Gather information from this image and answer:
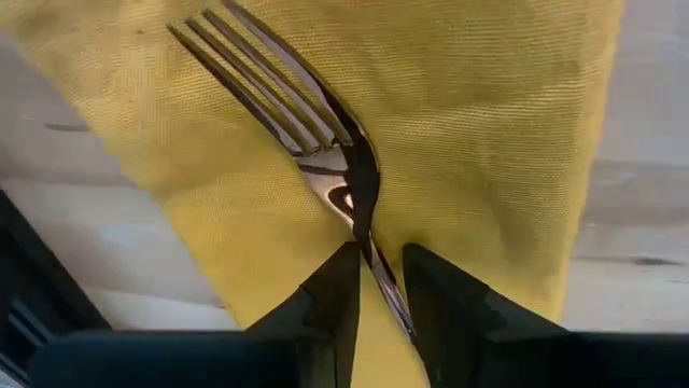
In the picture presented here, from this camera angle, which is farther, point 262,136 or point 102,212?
point 102,212

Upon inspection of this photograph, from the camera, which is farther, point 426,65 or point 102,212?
point 102,212

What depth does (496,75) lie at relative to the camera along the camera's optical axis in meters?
0.07

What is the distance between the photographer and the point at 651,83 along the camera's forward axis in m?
0.07

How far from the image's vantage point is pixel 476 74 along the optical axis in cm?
7.2

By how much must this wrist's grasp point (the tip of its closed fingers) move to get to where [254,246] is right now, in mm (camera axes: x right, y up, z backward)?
(-41, 3, -6)

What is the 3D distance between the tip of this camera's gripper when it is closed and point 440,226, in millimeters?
24

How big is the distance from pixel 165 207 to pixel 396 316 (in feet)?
0.28

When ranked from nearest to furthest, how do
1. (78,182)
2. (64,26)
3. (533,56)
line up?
(533,56), (64,26), (78,182)

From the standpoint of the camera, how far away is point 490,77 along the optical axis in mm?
72

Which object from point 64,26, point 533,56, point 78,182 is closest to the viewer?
point 533,56

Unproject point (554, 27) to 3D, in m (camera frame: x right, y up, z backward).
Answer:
(0.040, 0.032, -0.066)

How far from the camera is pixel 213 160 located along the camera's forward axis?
3.91 inches

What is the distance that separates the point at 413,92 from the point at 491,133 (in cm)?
2.0

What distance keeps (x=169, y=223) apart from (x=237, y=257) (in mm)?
29

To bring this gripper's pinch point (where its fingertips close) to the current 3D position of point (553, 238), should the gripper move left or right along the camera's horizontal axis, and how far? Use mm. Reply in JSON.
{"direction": "right", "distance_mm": 45}

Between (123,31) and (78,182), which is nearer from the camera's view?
(123,31)

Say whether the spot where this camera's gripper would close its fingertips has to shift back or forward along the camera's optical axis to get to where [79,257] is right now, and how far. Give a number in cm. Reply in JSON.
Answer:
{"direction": "forward", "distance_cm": 4.1}

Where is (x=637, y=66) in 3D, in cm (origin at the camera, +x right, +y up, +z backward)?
(5.6, 2.5, -6.7)

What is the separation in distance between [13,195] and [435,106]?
16.2cm

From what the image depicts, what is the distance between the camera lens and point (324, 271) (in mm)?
82

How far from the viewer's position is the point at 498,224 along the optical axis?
91 mm

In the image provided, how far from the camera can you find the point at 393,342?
0.13 meters

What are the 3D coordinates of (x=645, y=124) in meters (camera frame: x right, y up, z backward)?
(0.063, 0.015, -0.073)

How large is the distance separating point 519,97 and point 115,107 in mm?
101

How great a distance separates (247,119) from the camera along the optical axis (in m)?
0.09

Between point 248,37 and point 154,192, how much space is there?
0.199 ft
